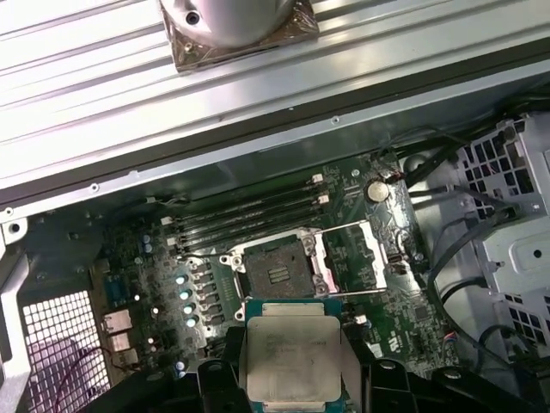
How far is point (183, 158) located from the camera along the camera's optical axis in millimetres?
187

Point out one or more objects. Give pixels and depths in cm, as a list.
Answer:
- cpu cover (353, 257): 32.8 cm

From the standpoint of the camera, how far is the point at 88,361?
10.59 inches

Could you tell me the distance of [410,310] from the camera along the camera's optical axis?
323mm

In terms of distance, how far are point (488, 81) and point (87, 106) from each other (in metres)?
0.373

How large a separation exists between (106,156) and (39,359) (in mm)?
213

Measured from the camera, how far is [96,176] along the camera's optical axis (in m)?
0.188

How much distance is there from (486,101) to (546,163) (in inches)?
2.49

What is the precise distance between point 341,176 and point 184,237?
0.163 meters

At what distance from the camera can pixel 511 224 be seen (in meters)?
0.250

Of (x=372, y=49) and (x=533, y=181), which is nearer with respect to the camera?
(x=533, y=181)

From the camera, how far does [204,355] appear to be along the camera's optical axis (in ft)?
1.054

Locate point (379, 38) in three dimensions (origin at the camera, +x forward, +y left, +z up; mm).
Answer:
(366, -115, 186)

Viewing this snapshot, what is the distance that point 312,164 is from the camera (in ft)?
1.077

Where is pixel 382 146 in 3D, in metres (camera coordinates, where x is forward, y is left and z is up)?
(0.312, -0.101, 0.058)

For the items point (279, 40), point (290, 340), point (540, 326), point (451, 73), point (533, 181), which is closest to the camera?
point (290, 340)

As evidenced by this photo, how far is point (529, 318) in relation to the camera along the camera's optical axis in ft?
0.984

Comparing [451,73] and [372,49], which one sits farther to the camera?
[372,49]
